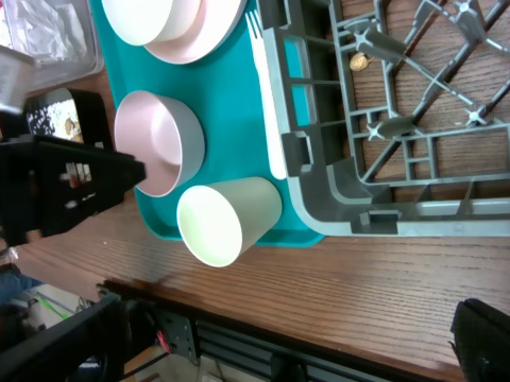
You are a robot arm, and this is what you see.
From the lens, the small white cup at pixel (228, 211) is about 29 cm away.
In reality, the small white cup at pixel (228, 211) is 7 cm wide.
